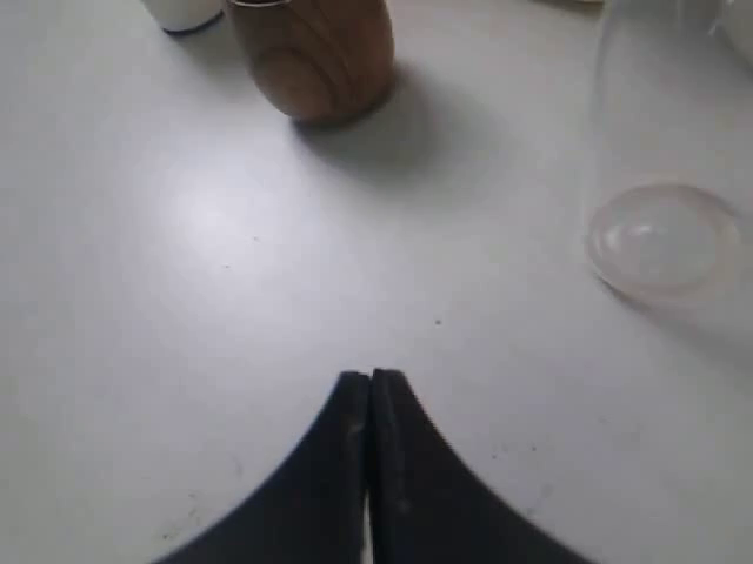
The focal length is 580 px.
1. What vertical correction in the tool frame aligns the tool tip with the wooden cup, in cm?
Looks like 6.6 cm up.
2. left shift needed to align gripper with the wooden cup?
Yes
3. Approach-axis distance from fingertips to the wooden cup, please. Report lengths in cm.
Around 16.9 cm forward.
